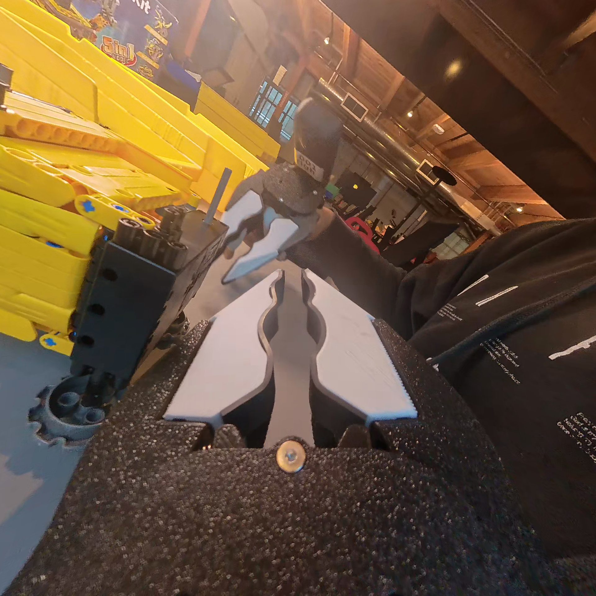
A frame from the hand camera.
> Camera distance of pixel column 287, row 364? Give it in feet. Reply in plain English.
Pixel column 287, row 364 sits 0.8ft from the camera.
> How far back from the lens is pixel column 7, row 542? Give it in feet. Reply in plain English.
Seen from the camera, pixel column 7, row 542 lies at a depth of 0.3ft.
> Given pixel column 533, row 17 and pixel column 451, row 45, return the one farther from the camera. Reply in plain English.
Measured from the camera, the farther of pixel column 533, row 17 and pixel column 451, row 45 is pixel column 451, row 45.
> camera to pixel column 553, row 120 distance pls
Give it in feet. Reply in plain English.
Pixel column 553, row 120 sits 9.4ft from the camera.
